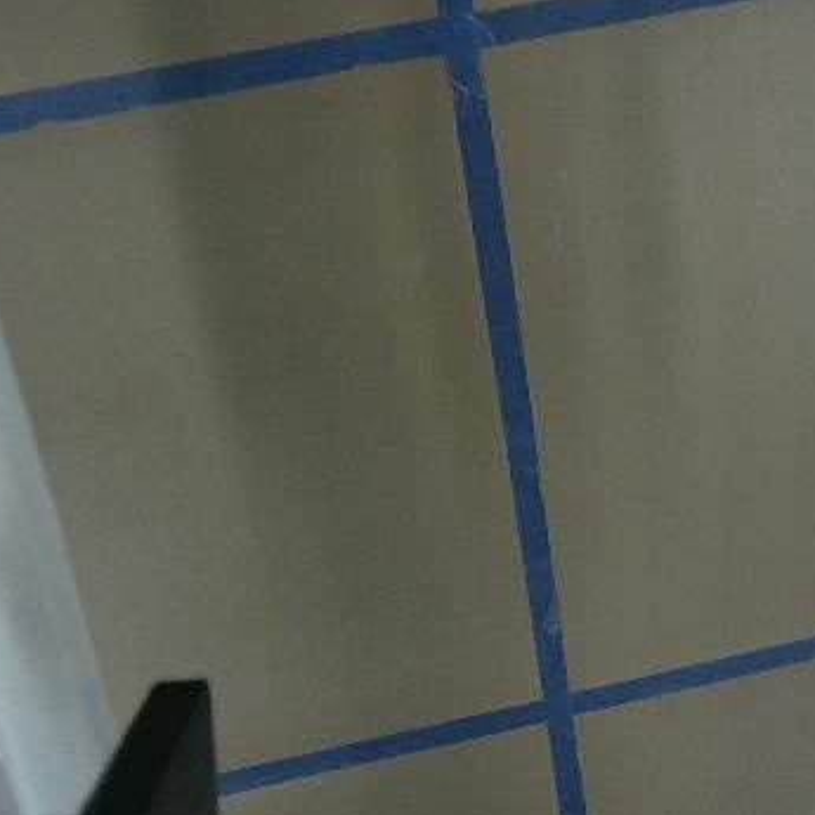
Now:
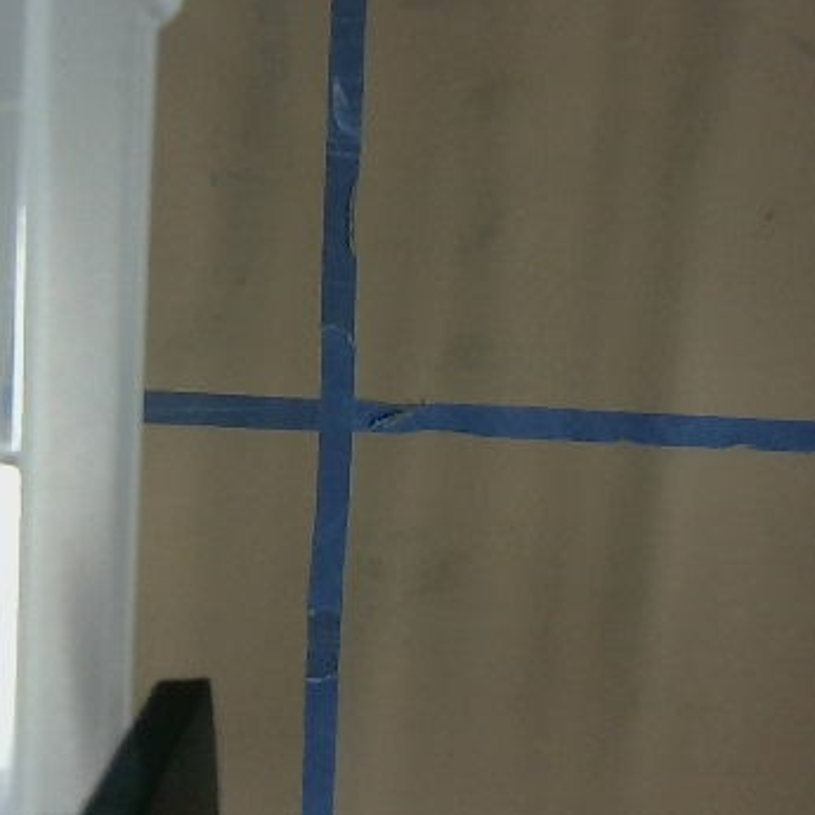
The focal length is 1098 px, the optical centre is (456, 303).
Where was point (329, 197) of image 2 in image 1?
out of view
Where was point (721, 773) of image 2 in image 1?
[166, 465]
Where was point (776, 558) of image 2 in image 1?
[134, 234]
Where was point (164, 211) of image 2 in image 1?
out of view
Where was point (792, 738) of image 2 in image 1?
[226, 413]
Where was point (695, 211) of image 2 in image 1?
out of view
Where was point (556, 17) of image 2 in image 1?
out of view
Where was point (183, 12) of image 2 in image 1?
out of view
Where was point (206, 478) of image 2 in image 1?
out of view
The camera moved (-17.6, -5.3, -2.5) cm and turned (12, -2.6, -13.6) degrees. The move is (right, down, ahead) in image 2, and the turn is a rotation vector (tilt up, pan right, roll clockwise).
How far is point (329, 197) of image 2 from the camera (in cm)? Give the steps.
Match in image 1: out of view, so can't triangulate
Depth ≈ 31.3 cm
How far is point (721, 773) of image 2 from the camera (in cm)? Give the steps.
Match in image 1: (166, 465)
Lens distortion: small
Without the rotation = (166, 465) rotated by (-12, 2.6, 13.6) degrees = (147, 634)
Disparity in x = 147 - 721 = -574 px
Pixels from centre = 147 - 456 = -309 px
Depth = (focal length × move right - pixels from centre × move ahead) / disparity = (1098 × (-17.6) - (-309) × (-2.5)) / (-574) = (-19324.8 - 772.5) / (-574) = -20097.3 / (-574) = 35.0 cm
